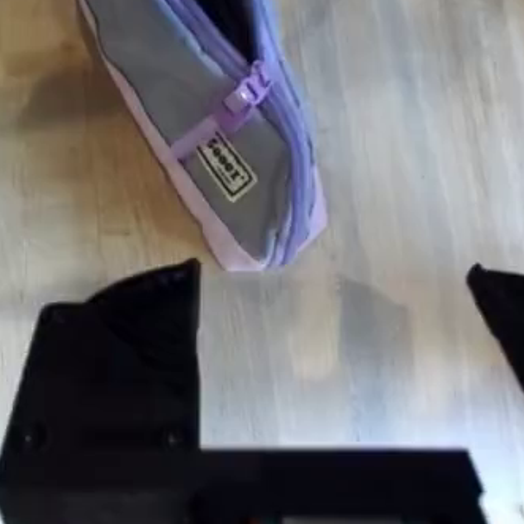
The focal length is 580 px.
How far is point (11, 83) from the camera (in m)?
0.35
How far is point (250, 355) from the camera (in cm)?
34.1
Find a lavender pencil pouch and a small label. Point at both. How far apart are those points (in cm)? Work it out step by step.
Lavender pencil pouch: at (186, 45), depth: about 27.2 cm
Small label: at (235, 176), depth: about 29.7 cm
Gap across the image: about 6.4 cm
Depth gap = 29.7 - 27.2 = 2.5 cm
Total distance = sqrt(gap across the image^2 + depth gap^2) = sqrt(6.4^2 + 2.5^2) = 6.9 cm
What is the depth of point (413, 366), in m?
0.35
